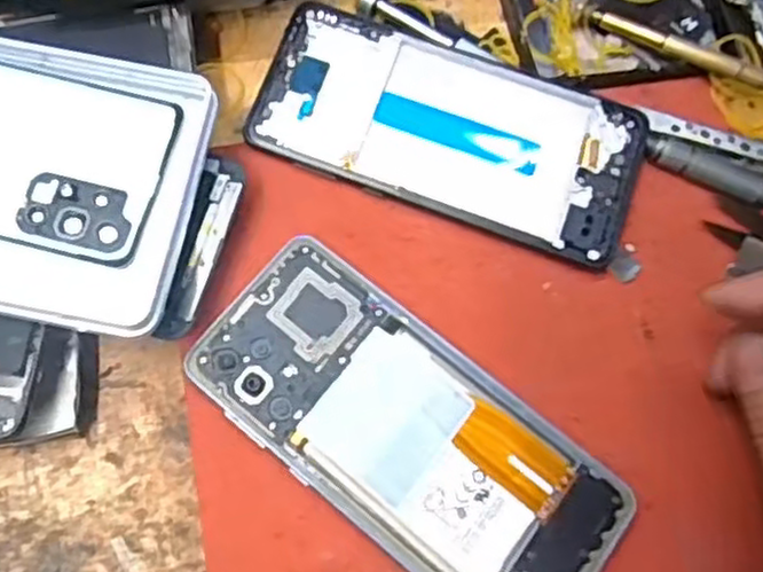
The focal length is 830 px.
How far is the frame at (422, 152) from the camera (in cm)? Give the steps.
Endpoints: (269, 66), (632, 196)
True span ~ 16.2 cm
Span in the image = sqrt((632 - 269)**2 + (196 - 66)**2) = 386 px
Distance = focal length * true span / span in the image = 830 * 16.2 / 386 = 34.8 cm
